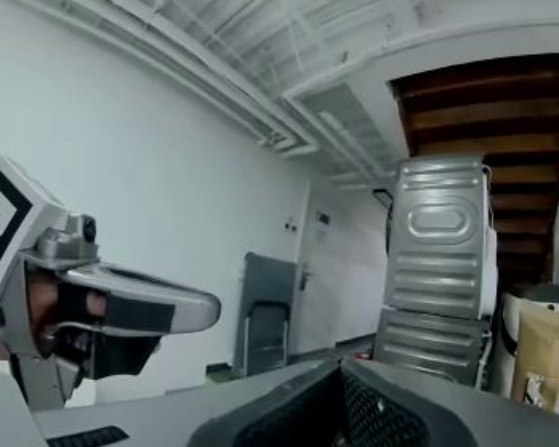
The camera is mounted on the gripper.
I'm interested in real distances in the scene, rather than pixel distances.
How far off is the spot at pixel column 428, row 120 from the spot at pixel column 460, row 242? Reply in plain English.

Straight-line distance, the spot at pixel column 460, row 242 to the spot at pixel column 428, row 120: 1.17 m.

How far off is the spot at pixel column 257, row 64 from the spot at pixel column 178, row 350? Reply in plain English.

Straight-line distance, the spot at pixel column 178, row 350 to the spot at pixel column 257, row 64: 2.39 m.

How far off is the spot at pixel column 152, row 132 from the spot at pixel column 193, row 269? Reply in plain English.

Straight-line distance, the spot at pixel column 193, row 269 to the spot at pixel column 152, row 132: 1.10 m.

